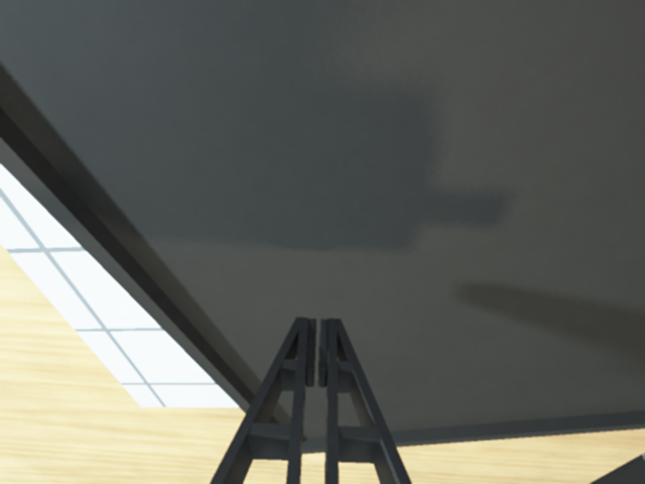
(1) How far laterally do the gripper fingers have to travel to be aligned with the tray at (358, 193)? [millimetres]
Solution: 12 millimetres right
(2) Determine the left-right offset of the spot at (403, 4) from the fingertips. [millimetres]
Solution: 19 millimetres right
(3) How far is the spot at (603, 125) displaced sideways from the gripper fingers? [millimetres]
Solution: 76 millimetres right
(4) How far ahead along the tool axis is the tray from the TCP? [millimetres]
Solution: approximately 31 millimetres
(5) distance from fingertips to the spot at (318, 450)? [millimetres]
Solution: approximately 173 millimetres
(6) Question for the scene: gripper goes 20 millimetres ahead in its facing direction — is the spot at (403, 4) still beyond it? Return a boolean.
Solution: true
